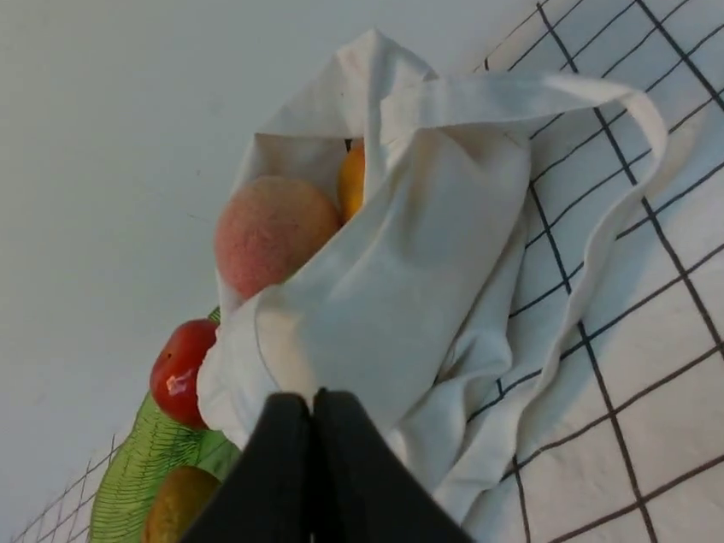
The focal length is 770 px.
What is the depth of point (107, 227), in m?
0.671
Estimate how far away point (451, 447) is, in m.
0.353
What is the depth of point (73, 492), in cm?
85.5
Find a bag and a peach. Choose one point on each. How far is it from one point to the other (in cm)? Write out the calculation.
Bag: at (407, 286), depth ≈ 34.2 cm
Peach: at (269, 230), depth ≈ 41.8 cm
Offset across the image ≈ 6.8 cm
Depth offset = 41.8 - 34.2 = 7.6 cm
Distance = √(offset across the image² + depth offset²) = √(6.8² + 7.6²) = 10.2 cm
